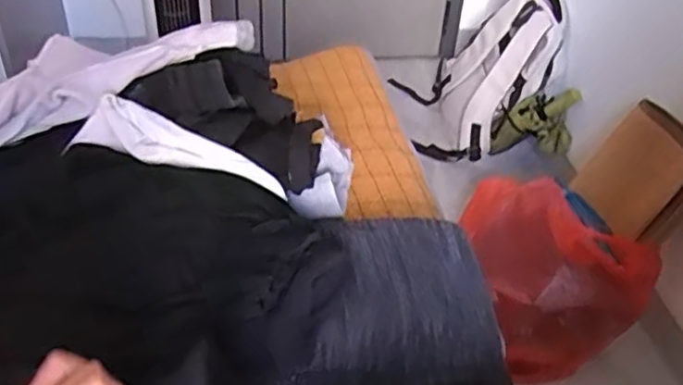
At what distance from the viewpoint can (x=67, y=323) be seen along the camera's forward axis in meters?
0.565

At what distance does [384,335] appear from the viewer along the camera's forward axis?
60.8 centimetres

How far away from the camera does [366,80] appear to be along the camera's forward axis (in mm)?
1015

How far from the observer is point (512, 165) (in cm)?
175.6

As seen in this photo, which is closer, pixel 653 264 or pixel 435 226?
pixel 435 226

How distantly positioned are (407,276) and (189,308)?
8.41 inches

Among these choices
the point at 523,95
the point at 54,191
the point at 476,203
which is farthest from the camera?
the point at 523,95

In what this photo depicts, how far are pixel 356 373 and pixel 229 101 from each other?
31.8 cm

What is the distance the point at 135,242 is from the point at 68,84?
0.652 ft

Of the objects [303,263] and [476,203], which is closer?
[303,263]

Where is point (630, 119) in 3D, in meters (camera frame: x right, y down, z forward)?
(0.528, -0.133, 1.237)

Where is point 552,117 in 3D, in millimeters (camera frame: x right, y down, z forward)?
(511, -182, 1637)

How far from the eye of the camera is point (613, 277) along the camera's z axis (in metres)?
1.143

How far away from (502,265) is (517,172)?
0.590 m

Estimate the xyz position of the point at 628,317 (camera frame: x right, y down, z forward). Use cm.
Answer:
(48.9, 21.3, 115.3)

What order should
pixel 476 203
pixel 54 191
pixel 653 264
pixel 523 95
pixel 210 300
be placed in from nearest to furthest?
pixel 210 300 → pixel 54 191 → pixel 653 264 → pixel 476 203 → pixel 523 95

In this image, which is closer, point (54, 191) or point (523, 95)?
point (54, 191)

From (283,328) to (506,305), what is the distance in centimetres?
71.4

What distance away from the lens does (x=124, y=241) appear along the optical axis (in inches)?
24.62

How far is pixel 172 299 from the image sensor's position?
0.571 metres

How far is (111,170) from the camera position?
0.676 m

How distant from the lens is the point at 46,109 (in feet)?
2.306

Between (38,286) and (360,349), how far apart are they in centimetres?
28.7
